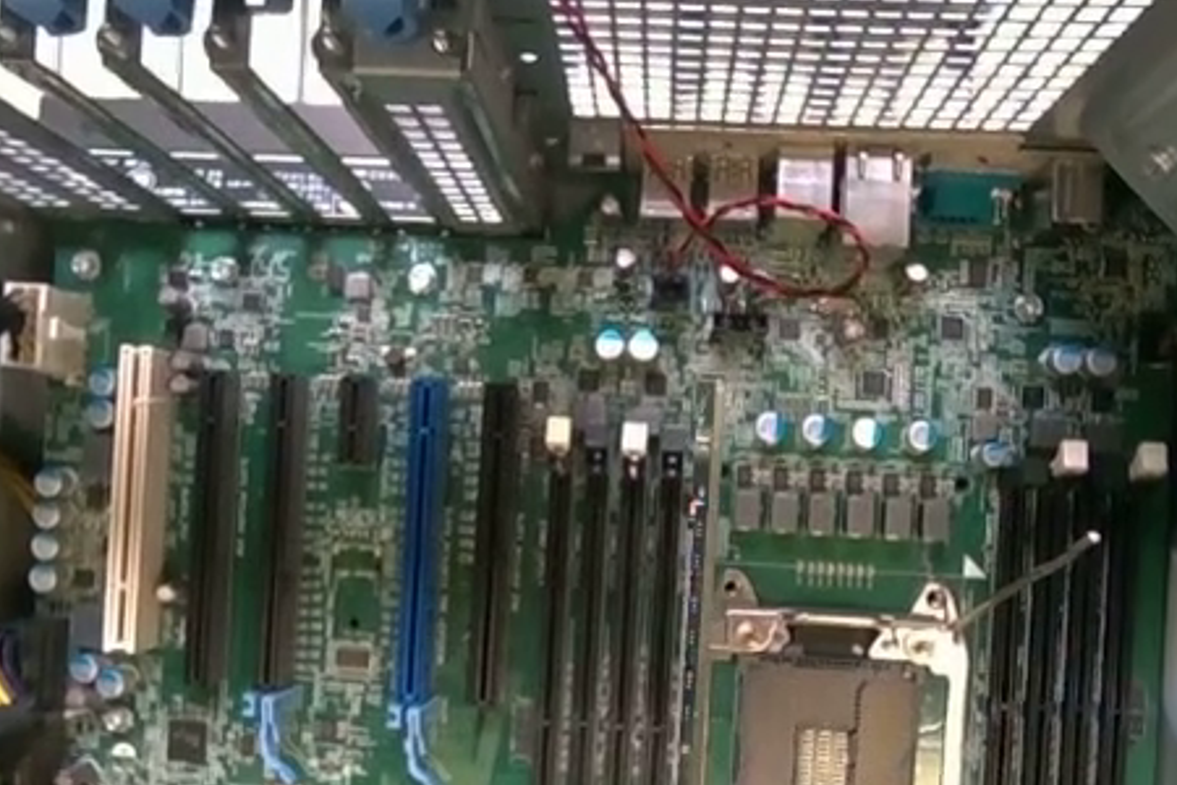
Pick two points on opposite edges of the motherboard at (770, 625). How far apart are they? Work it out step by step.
Physical size ≈ 30.9 cm
Edges: (68, 672), (1161, 600)
Apparent size = sqrt((1161 - 68)^2 + (672 - 600)^2) = 1095 px
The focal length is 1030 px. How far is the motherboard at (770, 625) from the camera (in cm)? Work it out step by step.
Distance = focal length * physical size / apparent size = 1030 * 30.9 / 1095 = 29.1 cm
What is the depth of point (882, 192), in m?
0.260
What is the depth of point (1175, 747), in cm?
27.8
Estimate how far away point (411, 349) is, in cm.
29.7
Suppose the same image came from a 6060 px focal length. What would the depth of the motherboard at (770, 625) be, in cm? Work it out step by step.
Distance = focal length * physical size / apparent size = 6060 * 30.9 / 1095 = 171.0 cm
